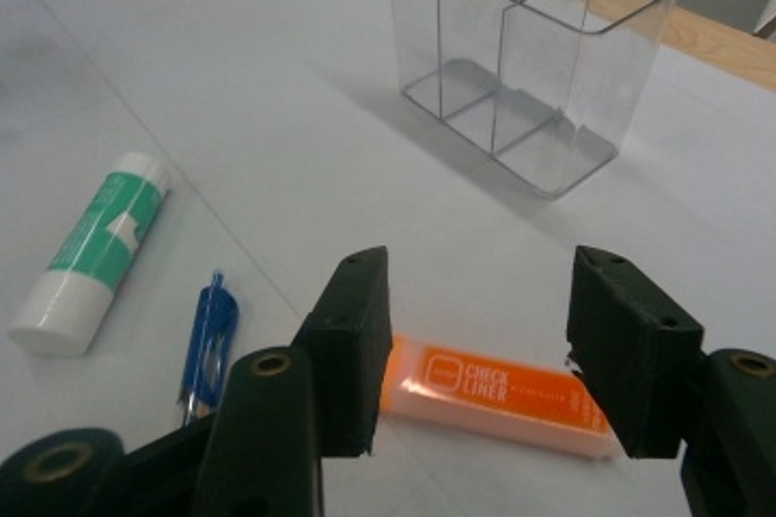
How far does the glue stick at <67, 304> extend at its longest?
Maybe 9.6 cm.

